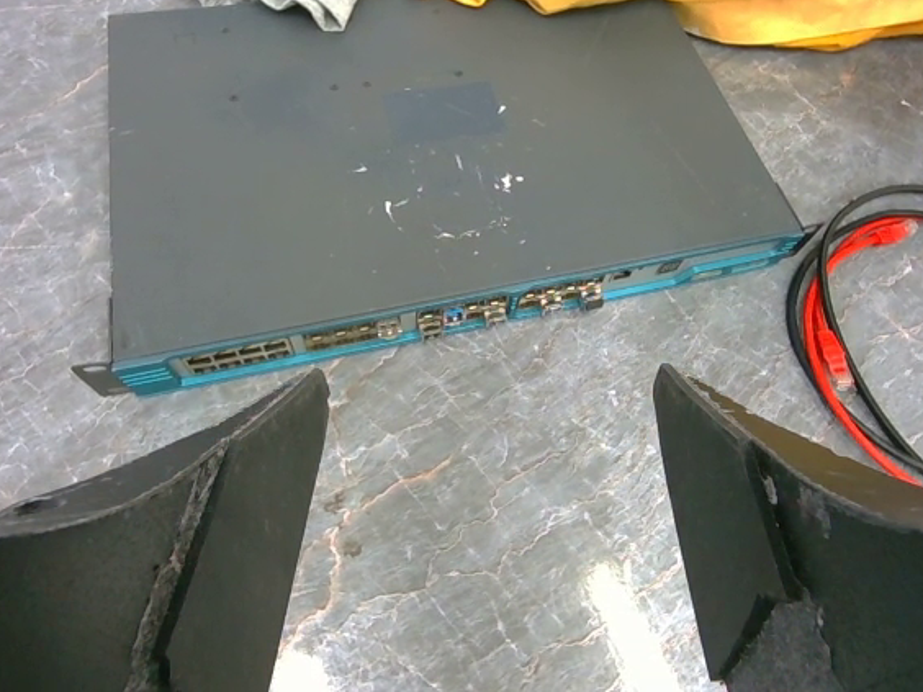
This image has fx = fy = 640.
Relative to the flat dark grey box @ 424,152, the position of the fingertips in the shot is lower.
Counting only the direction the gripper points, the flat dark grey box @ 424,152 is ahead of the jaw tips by 10.8 in.
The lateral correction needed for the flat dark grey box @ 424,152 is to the left.
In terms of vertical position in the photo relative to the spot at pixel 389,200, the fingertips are further down.
